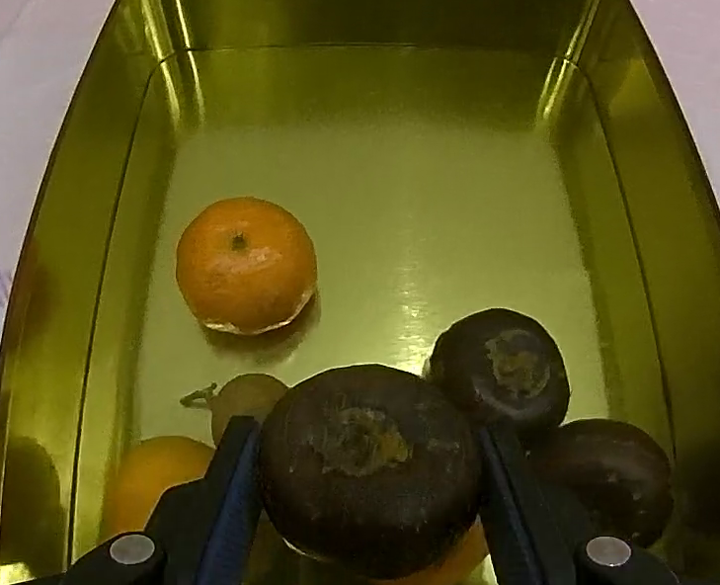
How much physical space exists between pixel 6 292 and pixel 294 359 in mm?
100

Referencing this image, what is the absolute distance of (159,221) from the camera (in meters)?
0.188

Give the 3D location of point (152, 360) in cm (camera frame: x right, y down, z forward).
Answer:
(-6.0, 2.0, 16.9)

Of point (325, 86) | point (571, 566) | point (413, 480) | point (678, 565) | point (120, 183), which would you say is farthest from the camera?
point (325, 86)

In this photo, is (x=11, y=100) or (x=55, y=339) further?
(x=11, y=100)

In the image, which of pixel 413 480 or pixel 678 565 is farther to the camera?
pixel 678 565

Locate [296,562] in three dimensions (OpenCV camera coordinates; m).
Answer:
(-0.016, 0.070, 0.146)

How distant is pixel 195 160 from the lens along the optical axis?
19.8 cm

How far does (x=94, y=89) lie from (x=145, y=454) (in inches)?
4.15

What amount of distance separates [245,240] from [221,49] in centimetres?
10.7

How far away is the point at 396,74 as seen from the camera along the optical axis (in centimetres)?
21.6

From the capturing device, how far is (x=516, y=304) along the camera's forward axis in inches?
7.04

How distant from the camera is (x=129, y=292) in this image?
0.580ft

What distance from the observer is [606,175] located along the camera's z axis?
0.199 metres

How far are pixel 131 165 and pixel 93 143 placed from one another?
2.9cm

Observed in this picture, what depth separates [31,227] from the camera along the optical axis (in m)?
0.133

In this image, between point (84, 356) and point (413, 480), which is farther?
point (84, 356)

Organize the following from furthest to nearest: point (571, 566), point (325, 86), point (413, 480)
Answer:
1. point (325, 86)
2. point (413, 480)
3. point (571, 566)

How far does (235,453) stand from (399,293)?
8.9 cm

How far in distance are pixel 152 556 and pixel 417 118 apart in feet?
0.565

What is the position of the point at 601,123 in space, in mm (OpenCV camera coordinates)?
(89, -62, 205)

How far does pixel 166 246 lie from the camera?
18.5cm

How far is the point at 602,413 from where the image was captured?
0.165 metres
